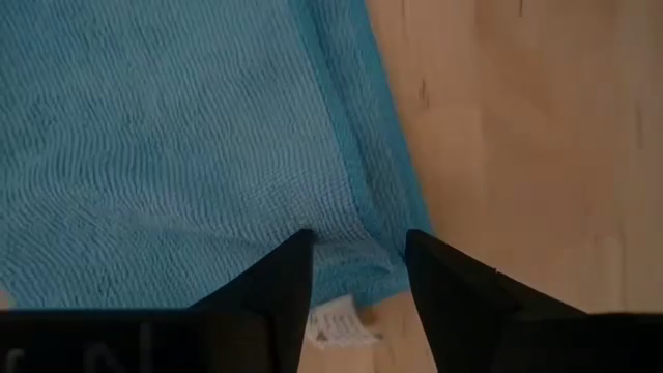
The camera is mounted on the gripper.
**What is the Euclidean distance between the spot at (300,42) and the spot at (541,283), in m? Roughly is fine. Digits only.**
0.12

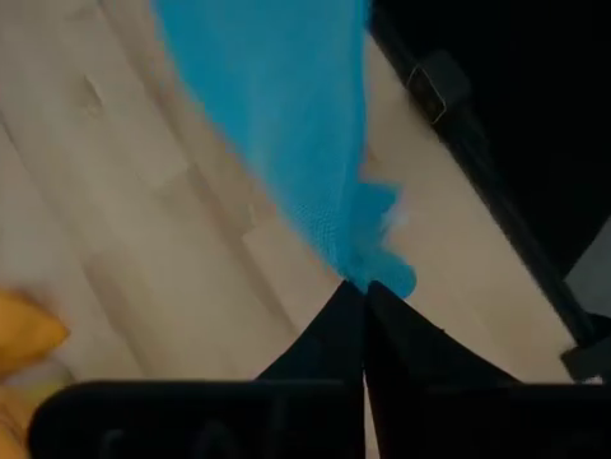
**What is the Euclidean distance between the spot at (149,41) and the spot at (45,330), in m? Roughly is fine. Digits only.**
0.27

